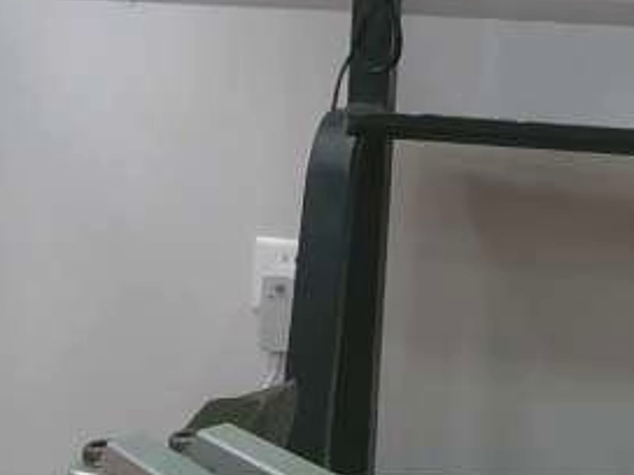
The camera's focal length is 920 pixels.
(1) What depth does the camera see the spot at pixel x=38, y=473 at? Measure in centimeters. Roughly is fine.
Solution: Approximately 116 cm.
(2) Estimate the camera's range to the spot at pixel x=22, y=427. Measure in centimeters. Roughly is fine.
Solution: It's about 116 cm away.
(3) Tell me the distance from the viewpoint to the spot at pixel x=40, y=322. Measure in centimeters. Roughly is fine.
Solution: Roughly 113 cm.
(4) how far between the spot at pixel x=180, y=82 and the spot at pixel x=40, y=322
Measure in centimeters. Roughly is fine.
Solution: About 33 cm apart.
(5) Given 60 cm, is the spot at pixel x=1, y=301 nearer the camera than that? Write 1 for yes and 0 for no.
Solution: 0
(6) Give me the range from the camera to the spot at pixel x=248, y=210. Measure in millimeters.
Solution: It's about 1049 mm away.
